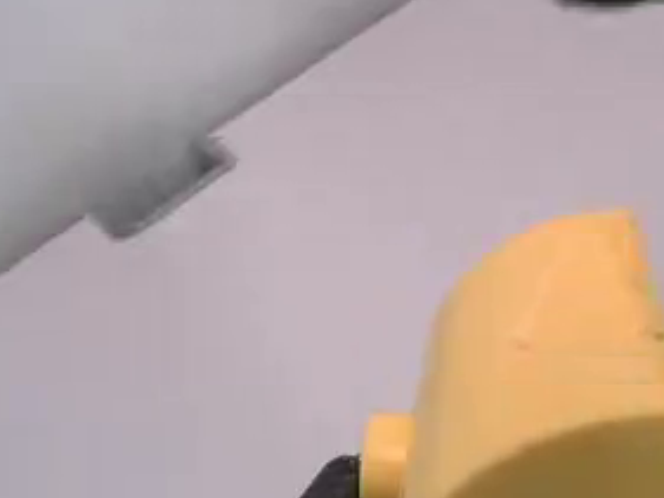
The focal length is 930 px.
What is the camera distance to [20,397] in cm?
39.0

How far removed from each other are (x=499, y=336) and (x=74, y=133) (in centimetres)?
40.6

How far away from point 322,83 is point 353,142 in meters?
0.05

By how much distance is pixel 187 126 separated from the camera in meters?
0.49

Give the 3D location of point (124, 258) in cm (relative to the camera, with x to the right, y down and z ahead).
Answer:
(-9.0, 0.3, 42.8)

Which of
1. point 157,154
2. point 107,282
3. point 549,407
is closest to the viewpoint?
point 549,407

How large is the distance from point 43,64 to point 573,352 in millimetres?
399

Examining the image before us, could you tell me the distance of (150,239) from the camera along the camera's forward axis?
0.43 m

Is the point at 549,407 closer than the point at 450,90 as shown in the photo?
Yes

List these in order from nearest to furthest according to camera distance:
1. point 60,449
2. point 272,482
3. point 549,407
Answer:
1. point 549,407
2. point 272,482
3. point 60,449

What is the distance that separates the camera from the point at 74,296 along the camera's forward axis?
0.42m

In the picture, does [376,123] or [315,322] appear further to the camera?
[376,123]

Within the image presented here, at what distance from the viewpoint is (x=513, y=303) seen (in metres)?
0.08

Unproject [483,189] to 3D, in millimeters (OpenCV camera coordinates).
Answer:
(66, -26, 396)

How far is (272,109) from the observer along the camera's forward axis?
47.3 cm

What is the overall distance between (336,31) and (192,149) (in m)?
0.11

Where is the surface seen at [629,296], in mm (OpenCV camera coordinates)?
(24, 4, 73)

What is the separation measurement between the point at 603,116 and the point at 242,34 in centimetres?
19.0

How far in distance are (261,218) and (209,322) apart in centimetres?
5.7

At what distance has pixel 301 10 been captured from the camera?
0.49 m

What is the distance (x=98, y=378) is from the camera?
1.263ft

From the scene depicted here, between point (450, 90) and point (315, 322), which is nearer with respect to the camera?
point (315, 322)

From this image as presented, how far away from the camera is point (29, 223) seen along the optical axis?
1.519 ft
